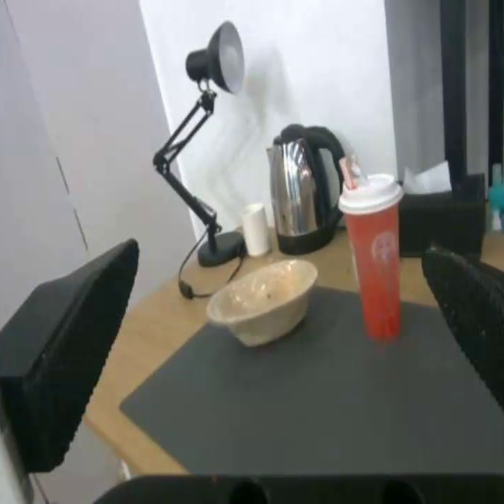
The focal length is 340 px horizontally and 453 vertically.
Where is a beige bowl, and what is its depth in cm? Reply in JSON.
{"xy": [282, 285], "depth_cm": 69.0}
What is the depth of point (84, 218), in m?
1.203
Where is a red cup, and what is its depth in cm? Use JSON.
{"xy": [370, 211], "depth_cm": 47.4}
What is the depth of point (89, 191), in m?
1.201
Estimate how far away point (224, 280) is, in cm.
89.6
